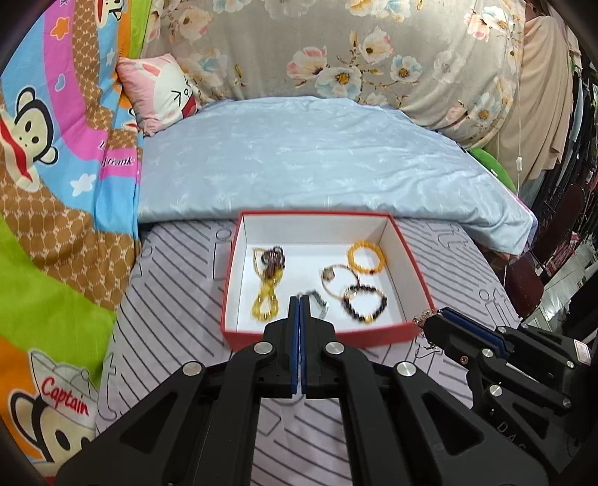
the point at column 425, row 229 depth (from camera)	416 mm
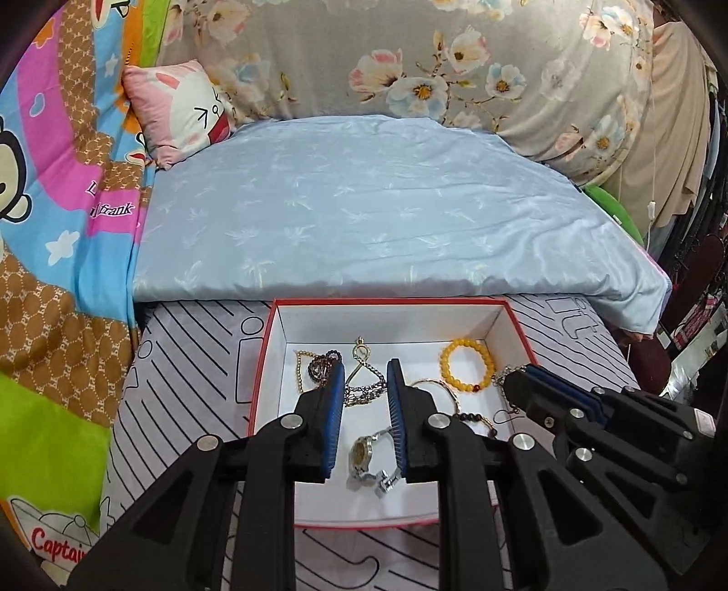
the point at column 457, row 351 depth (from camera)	286 mm
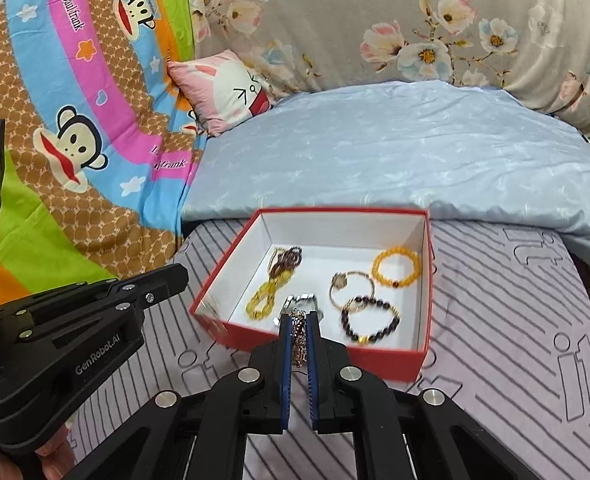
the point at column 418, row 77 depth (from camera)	843 mm
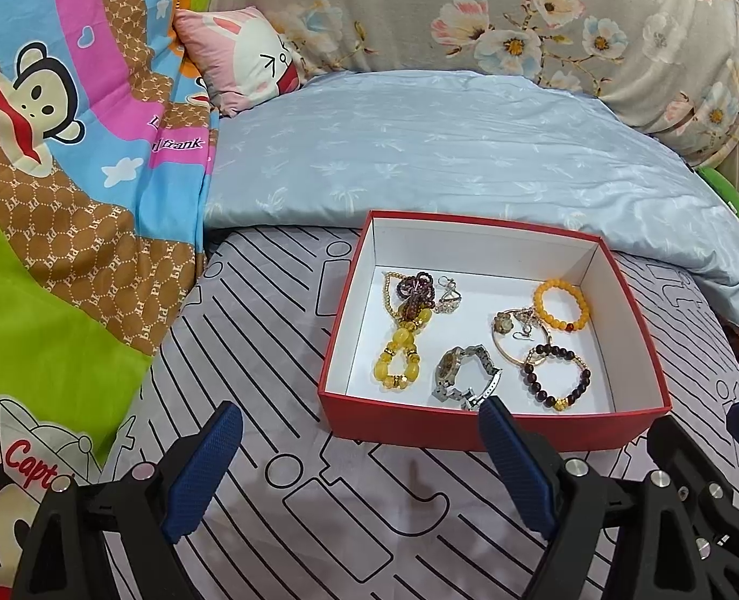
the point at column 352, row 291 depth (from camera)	236 mm
